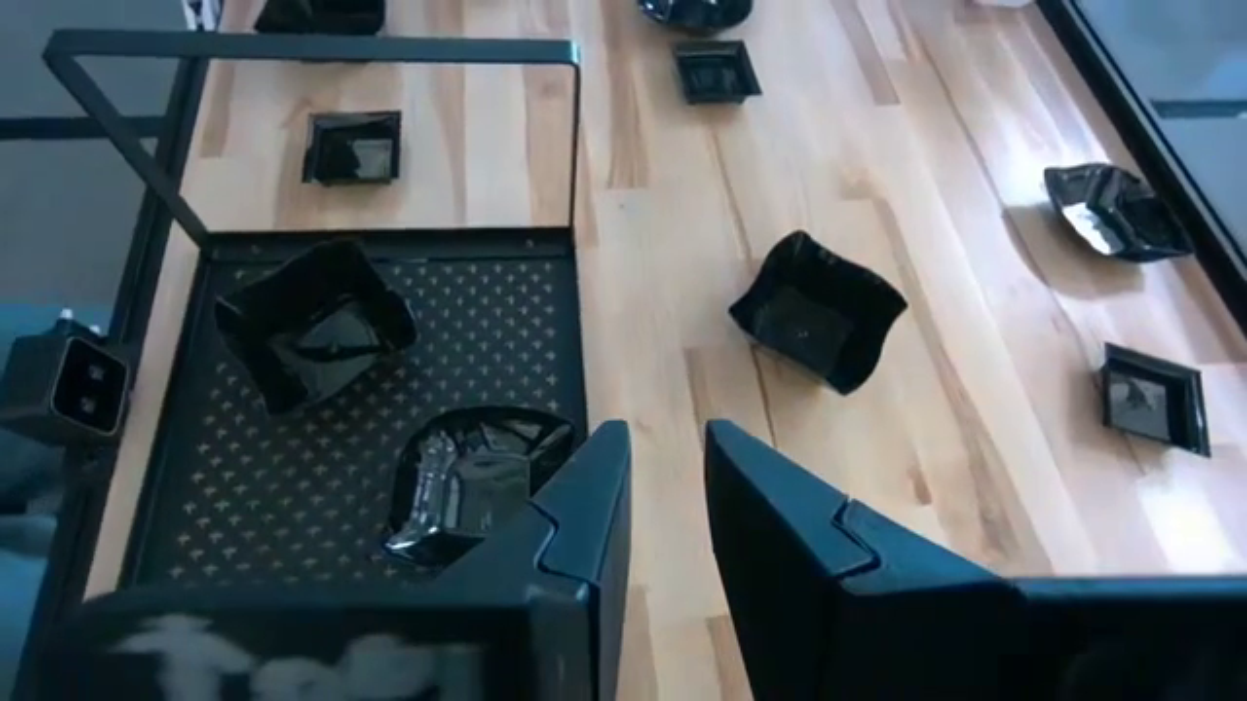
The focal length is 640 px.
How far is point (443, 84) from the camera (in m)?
0.48
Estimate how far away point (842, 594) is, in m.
0.06
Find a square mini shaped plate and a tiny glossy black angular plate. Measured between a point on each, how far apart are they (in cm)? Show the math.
Square mini shaped plate: pixel (1150, 388), depth ≈ 41.2 cm
Tiny glossy black angular plate: pixel (353, 137), depth ≈ 43.7 cm
Gap across the image ≈ 56.1 cm
Depth gap = 43.7 - 41.2 = 2.5 cm
Total distance = sqrt(gap across the image^2 + depth gap^2) = sqrt(56.1^2 + 2.5^2) = 56.2 cm
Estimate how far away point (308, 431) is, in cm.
35.2
